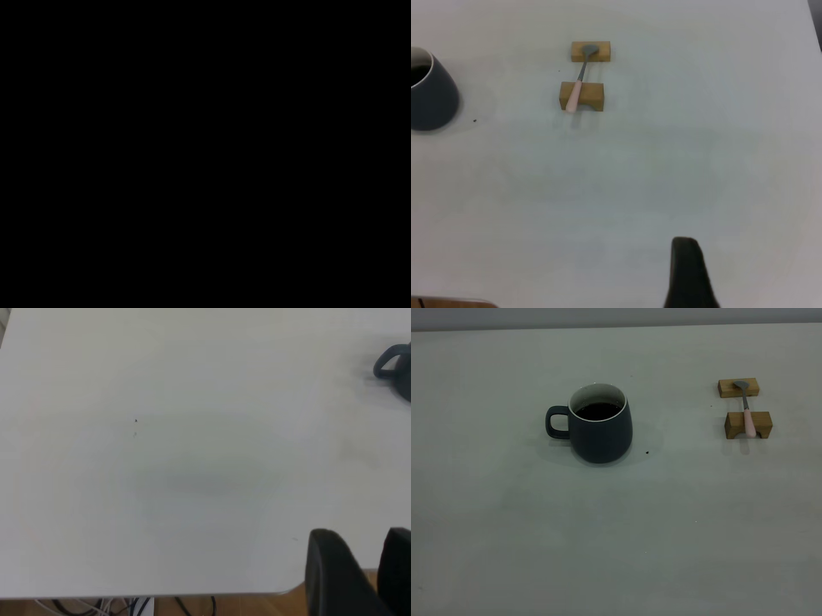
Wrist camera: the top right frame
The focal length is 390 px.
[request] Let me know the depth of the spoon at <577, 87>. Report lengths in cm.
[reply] About 54.6 centimetres.
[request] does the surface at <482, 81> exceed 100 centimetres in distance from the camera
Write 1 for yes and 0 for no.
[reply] 0
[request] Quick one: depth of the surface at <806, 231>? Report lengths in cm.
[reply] Looks like 47.9 centimetres.
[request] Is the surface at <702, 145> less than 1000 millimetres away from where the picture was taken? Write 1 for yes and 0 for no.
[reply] 1
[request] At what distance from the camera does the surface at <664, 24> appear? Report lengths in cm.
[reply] 64.9 centimetres, roughly.
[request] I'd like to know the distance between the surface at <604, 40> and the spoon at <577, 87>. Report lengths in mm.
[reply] ~128 millimetres
